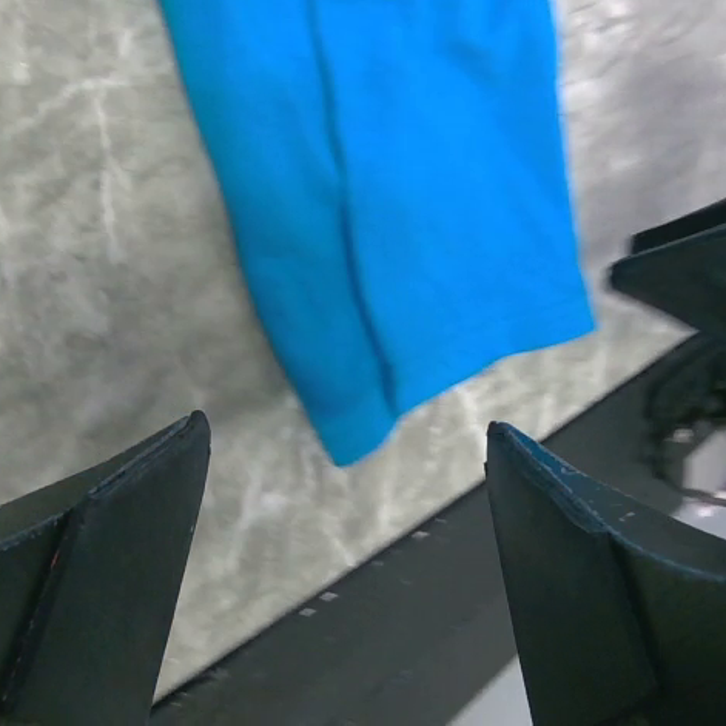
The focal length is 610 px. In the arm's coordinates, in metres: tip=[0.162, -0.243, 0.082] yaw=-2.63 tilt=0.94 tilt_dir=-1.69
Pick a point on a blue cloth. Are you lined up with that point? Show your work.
Blue cloth: at (379, 124)
Spot straight below the gripper: (216, 381)
Error right in the image ≈ 0.063 m
Error up in the image ≈ 0.091 m
Image right, in the arm's axes = (cos(yaw), sin(yaw)) = (cos(-2.63), sin(-2.63)) = (-0.872, -0.490)
Image up, in the arm's axes = (-sin(yaw), cos(yaw)) = (0.490, -0.872)
Move = error right × image right + error up × image up = 0.063 × (-0.872, -0.490) + 0.091 × (0.490, -0.872) = (-0.010, -0.110) m
New position = tip + move = (0.162, -0.243) + (-0.010, -0.110) = (0.152, -0.353) m
Distance to move = √((-0.010)² + (-0.110)²) = 0.110 m
Lined up (within 0.02 m)? 0.110 ≥ 0.02, so no
